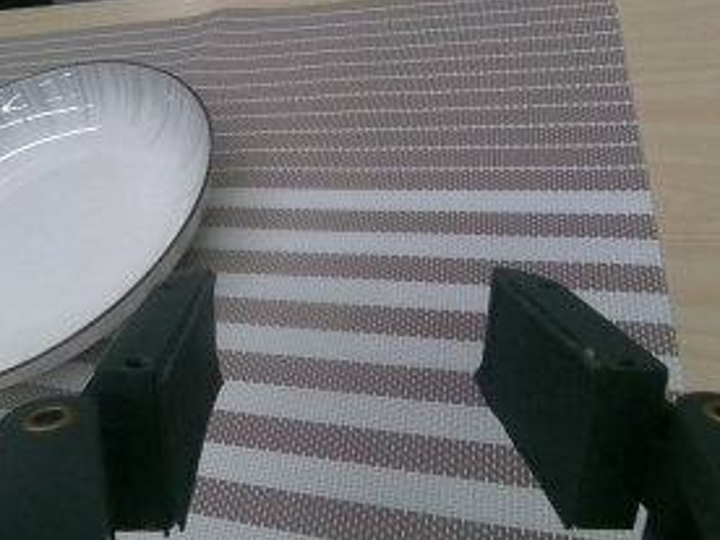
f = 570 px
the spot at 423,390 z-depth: 19.0 centimeters
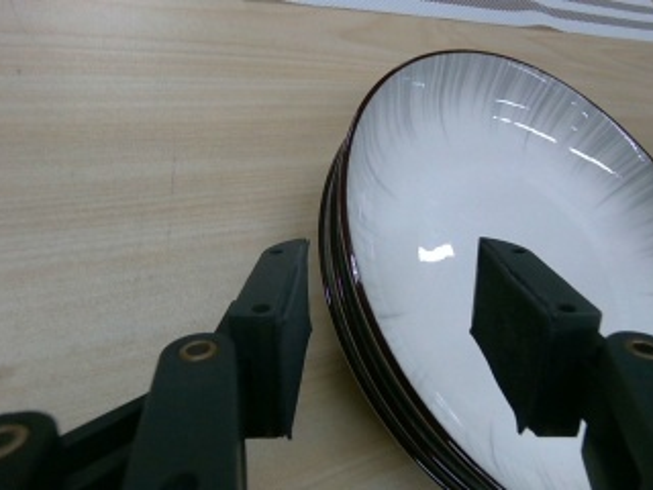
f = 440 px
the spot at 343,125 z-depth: 20.6 centimeters
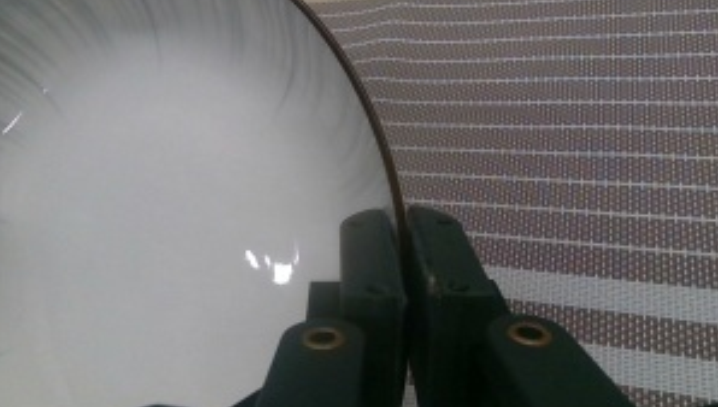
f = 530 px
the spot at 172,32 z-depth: 14.7 centimeters
